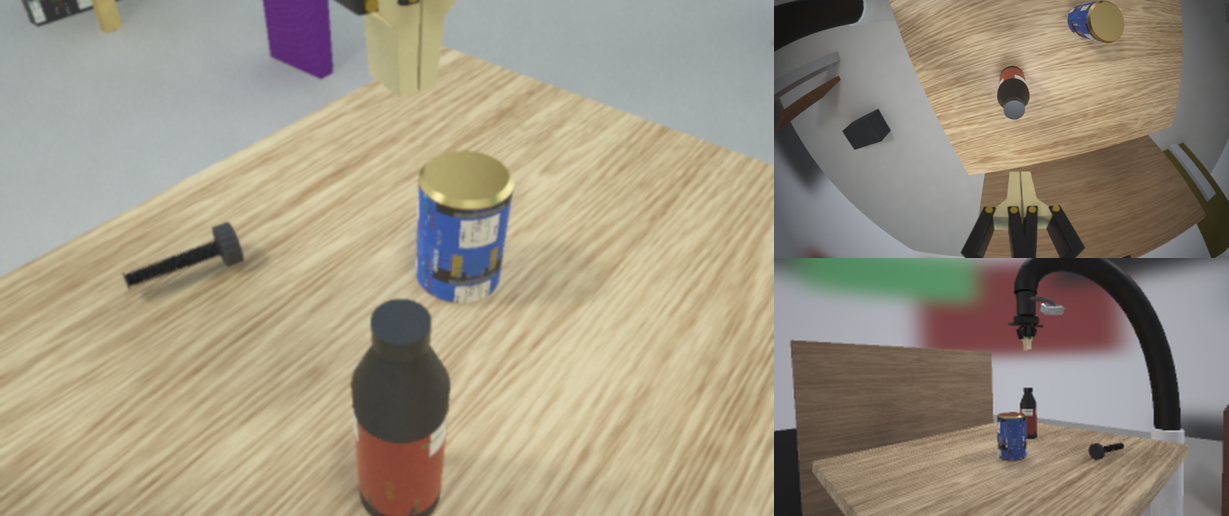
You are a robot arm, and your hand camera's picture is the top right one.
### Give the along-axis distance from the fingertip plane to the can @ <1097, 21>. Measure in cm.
18.0

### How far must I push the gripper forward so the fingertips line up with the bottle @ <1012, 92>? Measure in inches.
6.0

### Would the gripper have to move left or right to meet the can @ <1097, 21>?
right

